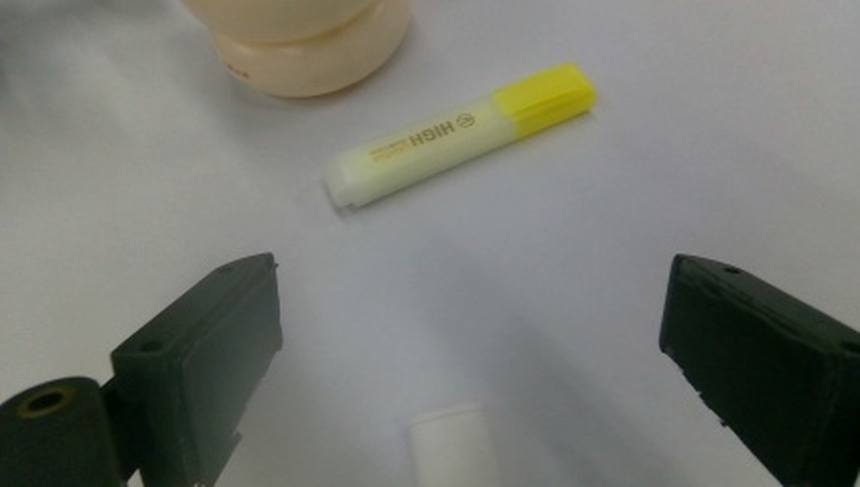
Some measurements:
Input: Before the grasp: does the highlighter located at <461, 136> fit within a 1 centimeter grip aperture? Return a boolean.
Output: False
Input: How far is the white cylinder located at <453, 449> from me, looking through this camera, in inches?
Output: Approx. 5.5 inches
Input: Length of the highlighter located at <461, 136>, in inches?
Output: Approx. 4.7 inches
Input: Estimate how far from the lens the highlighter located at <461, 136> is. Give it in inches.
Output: Approx. 7.2 inches
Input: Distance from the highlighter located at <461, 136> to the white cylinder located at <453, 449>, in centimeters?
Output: Approx. 11.8 centimeters
